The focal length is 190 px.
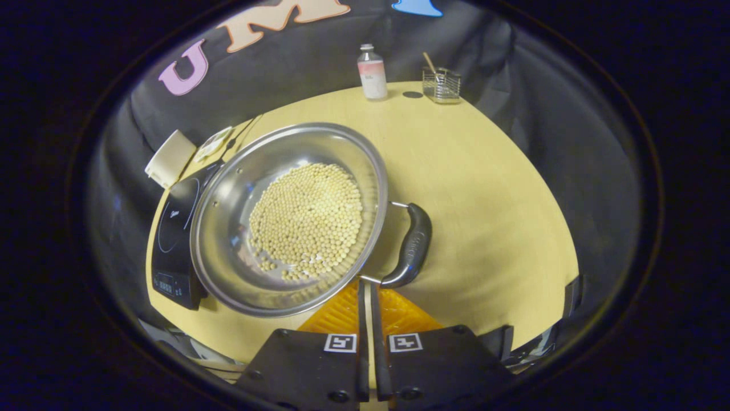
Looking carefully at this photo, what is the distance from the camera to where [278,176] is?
0.905 ft

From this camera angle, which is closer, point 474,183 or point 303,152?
point 474,183

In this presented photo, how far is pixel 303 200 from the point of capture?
0.816 feet

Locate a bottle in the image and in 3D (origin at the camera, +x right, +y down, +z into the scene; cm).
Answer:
(372, 72), at (1.6, -36.1, 31.1)

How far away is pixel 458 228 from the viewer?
20.6 cm

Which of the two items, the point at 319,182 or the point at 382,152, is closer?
the point at 319,182

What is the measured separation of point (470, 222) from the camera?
8.11 inches

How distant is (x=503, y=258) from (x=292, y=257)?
0.266m

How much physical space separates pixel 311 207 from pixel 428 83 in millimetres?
439

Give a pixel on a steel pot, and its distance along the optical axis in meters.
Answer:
[240, 188], 0.258 meters

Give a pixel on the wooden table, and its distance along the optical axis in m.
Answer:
(484,188), 0.227 m

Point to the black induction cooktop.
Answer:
(174, 240)

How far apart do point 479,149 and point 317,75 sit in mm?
514

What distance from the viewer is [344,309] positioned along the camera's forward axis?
0.325 feet

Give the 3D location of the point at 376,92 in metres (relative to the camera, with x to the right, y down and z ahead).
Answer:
(0.027, -0.332, 0.367)

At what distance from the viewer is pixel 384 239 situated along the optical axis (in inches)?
8.41

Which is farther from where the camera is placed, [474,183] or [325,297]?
[474,183]

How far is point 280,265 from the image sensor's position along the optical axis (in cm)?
21.0

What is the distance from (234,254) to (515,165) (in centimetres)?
49.5

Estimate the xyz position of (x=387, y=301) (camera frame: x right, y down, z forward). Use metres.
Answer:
(0.015, 0.071, 0.112)

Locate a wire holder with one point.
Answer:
(441, 84)

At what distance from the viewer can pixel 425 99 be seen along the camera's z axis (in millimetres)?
380
